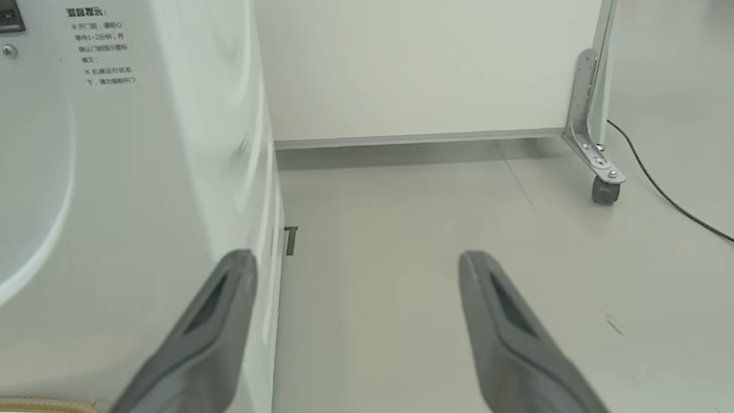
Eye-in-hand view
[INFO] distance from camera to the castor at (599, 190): 93 cm.
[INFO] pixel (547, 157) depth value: 108 cm.
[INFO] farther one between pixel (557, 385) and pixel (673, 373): Pixel (673, 373).
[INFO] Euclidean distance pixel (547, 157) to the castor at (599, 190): 17 cm.
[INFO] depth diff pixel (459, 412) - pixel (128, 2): 31 cm.
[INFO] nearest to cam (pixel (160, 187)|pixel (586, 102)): Pixel (160, 187).
